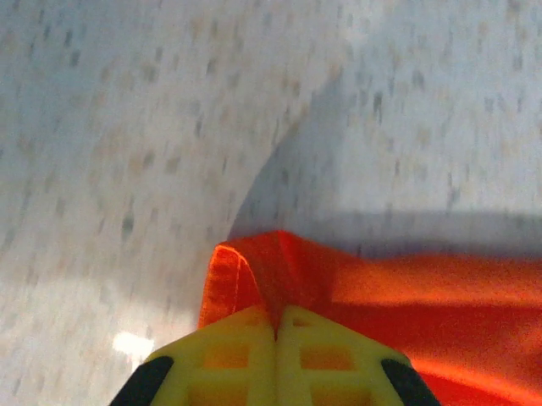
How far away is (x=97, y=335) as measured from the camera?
0.098 m

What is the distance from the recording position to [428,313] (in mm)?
94

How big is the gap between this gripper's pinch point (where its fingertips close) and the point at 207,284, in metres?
0.022

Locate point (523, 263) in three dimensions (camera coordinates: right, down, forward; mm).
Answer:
(77, 19, 99)

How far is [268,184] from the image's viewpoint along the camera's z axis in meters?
0.093

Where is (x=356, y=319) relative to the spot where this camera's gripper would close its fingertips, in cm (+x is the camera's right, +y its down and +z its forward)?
(2.3, -0.1, 0.1)

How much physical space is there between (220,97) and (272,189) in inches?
1.12

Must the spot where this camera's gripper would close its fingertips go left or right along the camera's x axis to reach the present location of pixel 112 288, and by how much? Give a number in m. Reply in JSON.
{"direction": "left", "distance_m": 0.048}

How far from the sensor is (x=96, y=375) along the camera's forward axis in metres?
0.100

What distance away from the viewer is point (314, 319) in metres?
0.080

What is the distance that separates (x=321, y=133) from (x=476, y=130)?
0.149ft

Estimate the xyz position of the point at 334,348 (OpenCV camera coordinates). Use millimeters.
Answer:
(13, 31, 70)

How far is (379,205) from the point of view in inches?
3.79

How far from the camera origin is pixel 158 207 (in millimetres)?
92

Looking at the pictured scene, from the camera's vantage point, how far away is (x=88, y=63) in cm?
8.4

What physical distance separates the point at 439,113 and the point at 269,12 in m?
0.054

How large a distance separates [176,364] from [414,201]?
0.250ft

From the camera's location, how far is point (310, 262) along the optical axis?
91 mm

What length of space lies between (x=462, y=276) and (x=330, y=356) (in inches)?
1.94

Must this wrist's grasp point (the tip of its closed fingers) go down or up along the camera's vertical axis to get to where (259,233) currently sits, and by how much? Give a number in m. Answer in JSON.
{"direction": "up", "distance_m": 0.025}

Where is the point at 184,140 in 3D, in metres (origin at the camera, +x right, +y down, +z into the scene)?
(-0.024, -0.017, 0.089)

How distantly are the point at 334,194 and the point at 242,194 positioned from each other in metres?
0.026
